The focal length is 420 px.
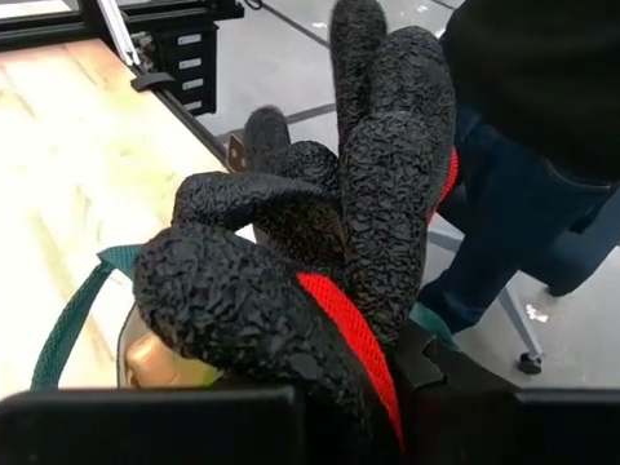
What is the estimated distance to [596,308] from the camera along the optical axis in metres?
1.572

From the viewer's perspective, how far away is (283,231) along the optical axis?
101 mm

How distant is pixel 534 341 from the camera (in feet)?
4.468

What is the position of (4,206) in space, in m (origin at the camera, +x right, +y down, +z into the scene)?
(-0.302, -0.026, 0.402)

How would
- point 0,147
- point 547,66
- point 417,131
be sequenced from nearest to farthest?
point 417,131 → point 0,147 → point 547,66

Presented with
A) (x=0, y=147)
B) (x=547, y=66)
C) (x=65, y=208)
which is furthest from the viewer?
(x=547, y=66)

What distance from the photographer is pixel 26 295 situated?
33.9cm

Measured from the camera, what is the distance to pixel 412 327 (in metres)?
0.080

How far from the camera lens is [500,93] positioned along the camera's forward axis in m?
0.579

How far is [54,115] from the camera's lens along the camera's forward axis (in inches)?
20.39

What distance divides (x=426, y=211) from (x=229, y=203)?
38 mm

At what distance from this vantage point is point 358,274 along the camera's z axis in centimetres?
7.7

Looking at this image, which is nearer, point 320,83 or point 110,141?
point 110,141

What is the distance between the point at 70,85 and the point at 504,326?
1.444 metres

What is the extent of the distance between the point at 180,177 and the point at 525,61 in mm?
455

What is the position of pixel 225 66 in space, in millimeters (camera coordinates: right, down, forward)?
(-510, -997, 2503)

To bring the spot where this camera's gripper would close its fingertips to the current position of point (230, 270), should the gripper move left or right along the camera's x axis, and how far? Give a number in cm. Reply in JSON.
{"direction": "left", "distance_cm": 1.8}

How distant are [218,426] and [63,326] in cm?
21.1

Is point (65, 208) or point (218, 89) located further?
point (218, 89)

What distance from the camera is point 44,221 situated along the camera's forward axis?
0.396 metres

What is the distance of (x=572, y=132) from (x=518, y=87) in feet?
0.303

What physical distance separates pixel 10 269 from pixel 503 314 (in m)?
1.504

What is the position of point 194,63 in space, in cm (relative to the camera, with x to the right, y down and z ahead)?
(-22.5, -32.7, 80.7)

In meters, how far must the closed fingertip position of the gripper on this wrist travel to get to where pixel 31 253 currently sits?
0.366

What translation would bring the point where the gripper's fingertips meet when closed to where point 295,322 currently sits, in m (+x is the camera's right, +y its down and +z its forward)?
(-0.009, -0.008, -0.051)

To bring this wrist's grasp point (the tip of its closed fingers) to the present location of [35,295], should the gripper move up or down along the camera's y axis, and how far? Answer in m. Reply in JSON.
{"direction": "down", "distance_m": 0.032}

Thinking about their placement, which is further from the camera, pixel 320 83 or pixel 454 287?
pixel 320 83
